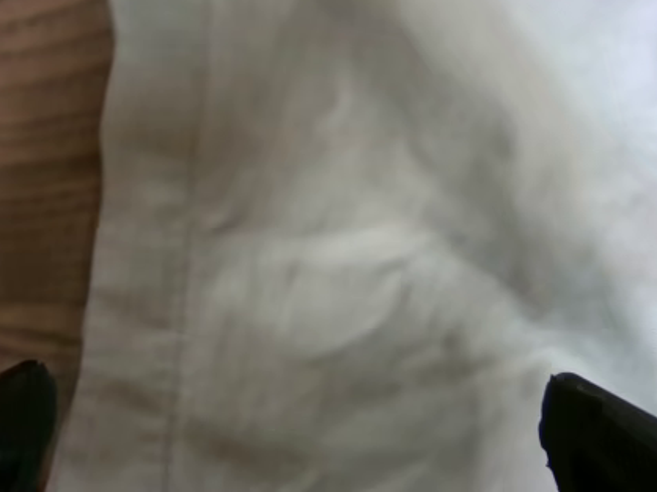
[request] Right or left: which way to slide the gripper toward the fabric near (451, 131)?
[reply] Right
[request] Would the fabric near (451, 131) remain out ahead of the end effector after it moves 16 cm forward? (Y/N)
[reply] N
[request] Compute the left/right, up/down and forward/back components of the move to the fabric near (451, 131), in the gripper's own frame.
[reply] Right: 4.3 cm, up: 2.9 cm, forward: 6.9 cm
